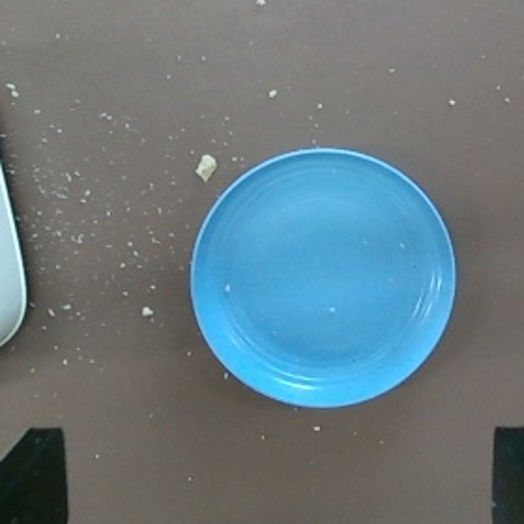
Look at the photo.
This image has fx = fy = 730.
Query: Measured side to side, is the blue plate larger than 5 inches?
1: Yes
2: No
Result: 1
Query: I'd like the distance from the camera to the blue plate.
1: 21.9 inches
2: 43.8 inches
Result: 1
